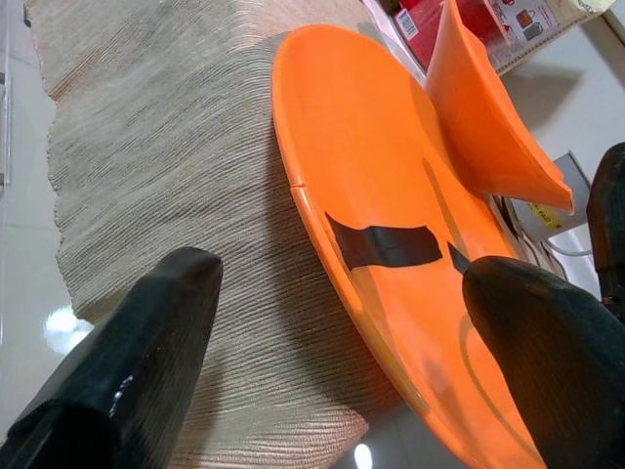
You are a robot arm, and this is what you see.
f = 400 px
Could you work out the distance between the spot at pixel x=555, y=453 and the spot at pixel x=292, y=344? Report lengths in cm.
approximately 7.6 cm
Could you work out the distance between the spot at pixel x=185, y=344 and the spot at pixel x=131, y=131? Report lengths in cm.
approximately 14.1 cm
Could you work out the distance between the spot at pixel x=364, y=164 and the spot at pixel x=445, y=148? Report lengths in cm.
approximately 12.5 cm
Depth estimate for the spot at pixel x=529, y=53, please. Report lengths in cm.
approximately 53.1 cm
